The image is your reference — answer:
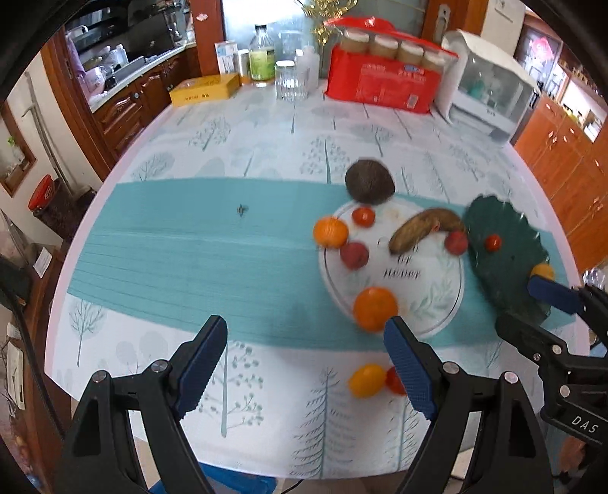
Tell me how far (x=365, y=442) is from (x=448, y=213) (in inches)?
11.86

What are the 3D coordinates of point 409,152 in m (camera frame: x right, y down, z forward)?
(0.206, -0.205, 0.387)

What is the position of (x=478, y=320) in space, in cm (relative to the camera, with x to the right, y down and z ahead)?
(23.2, 8.3, 23.5)

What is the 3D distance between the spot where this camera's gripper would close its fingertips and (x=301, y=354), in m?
0.108

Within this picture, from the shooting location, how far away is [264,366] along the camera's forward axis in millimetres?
212

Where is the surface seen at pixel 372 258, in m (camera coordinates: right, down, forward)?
(0.085, 0.002, 0.273)

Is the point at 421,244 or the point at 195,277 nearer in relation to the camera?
the point at 195,277

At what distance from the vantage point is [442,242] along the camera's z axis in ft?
0.950

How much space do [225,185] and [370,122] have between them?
339mm

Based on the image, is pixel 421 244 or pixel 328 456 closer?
pixel 328 456

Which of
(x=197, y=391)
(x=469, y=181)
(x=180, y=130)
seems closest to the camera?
(x=197, y=391)

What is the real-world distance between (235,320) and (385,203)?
0.829ft

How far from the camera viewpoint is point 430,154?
390 millimetres

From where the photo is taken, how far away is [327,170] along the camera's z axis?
0.344 meters

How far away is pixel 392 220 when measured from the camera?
302 millimetres

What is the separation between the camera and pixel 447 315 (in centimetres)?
24.0

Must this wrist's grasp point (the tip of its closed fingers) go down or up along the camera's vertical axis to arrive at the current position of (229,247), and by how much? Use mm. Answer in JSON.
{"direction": "up", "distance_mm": 46}

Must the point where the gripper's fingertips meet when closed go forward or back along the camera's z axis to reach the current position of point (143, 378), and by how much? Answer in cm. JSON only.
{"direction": "back", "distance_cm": 7.0}

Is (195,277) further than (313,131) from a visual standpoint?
No

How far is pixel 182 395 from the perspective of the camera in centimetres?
6.2

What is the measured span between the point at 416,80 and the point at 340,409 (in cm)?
64.7

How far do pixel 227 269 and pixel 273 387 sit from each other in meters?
0.140

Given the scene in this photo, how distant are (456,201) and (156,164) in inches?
21.57

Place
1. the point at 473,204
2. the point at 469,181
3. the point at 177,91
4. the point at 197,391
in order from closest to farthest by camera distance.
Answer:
the point at 197,391
the point at 473,204
the point at 469,181
the point at 177,91

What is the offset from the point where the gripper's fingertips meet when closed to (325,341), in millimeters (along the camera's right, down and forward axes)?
(23, 50, 96)

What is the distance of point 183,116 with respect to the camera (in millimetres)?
444

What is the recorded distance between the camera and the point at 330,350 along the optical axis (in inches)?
8.73
